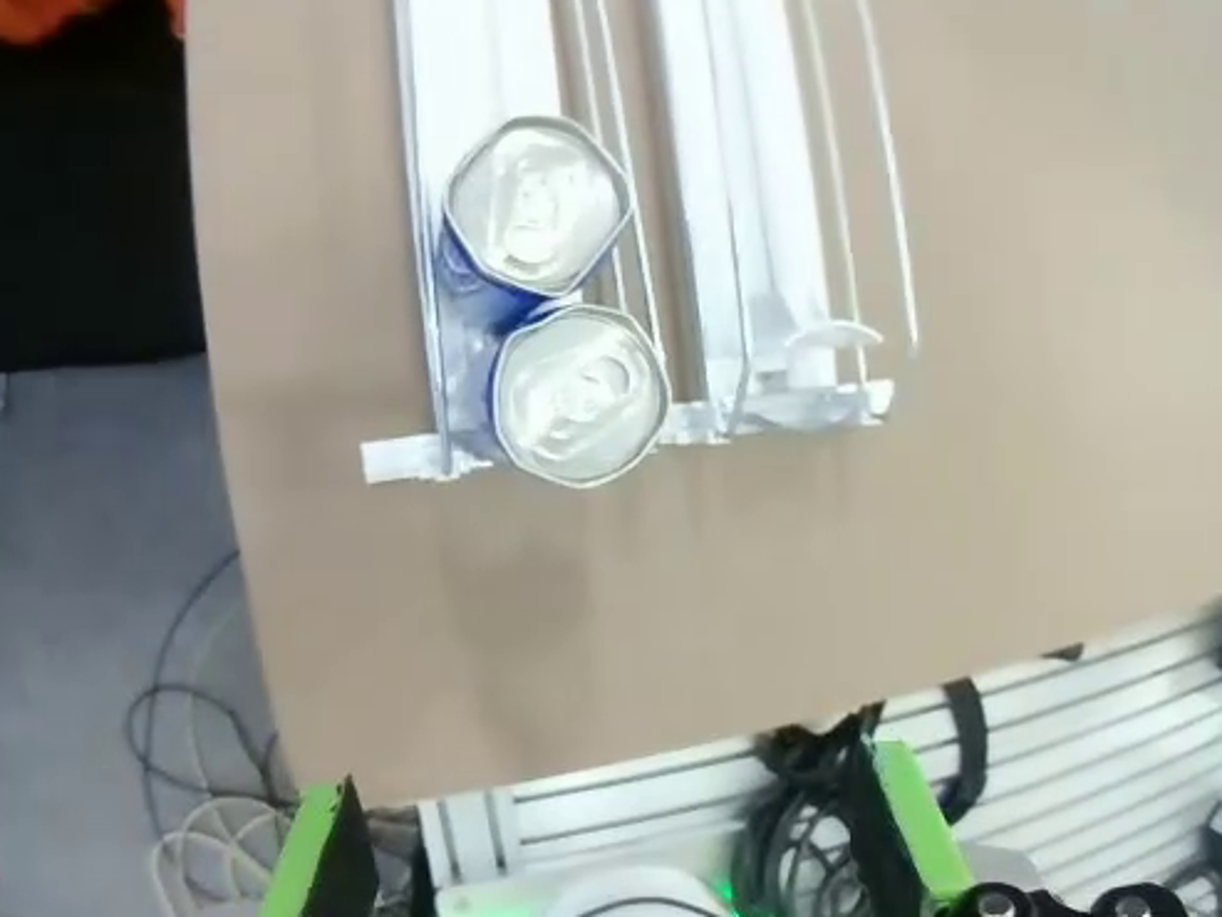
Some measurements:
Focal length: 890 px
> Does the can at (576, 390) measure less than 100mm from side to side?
yes
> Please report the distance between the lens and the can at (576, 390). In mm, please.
247mm
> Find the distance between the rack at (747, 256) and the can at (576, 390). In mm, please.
183mm
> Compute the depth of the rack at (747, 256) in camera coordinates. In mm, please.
390mm
